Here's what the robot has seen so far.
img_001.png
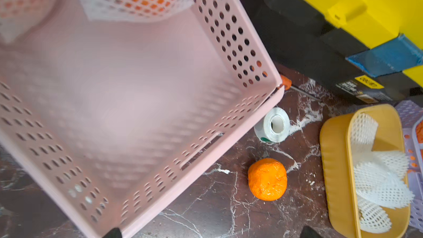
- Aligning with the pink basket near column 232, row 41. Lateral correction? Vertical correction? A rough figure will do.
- right: 0.03 metres, up: 0.08 metres
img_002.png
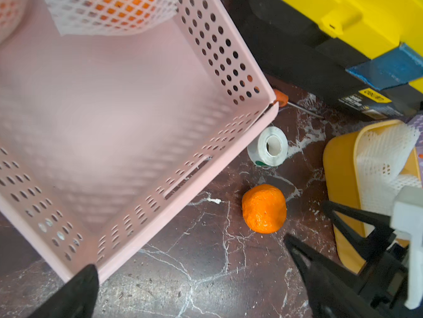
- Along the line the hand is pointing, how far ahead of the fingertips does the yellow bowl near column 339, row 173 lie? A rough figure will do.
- ~0.22 metres
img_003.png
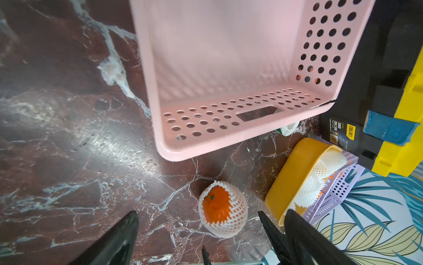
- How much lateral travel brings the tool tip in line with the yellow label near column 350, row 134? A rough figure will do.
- right: 0.33 metres
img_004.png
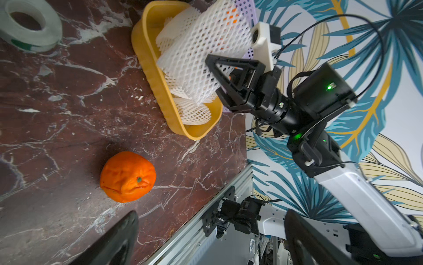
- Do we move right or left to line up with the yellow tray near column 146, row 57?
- left
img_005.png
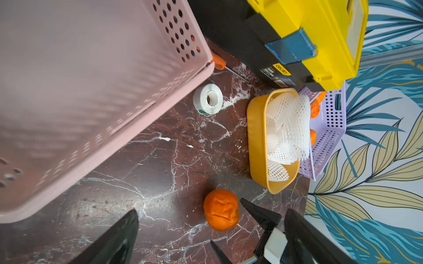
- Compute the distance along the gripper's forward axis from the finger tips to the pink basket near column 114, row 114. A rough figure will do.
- ~0.14 metres
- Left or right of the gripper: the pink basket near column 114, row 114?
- left
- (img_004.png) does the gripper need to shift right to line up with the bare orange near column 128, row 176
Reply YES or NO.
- NO
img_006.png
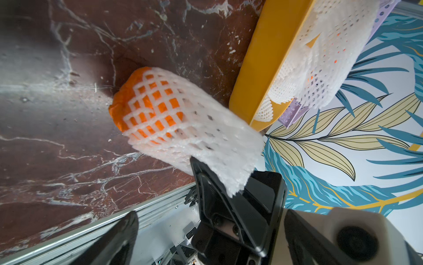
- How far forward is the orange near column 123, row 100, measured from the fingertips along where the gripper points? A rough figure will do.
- ~0.05 metres
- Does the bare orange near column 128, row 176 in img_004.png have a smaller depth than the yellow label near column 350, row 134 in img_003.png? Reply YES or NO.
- YES
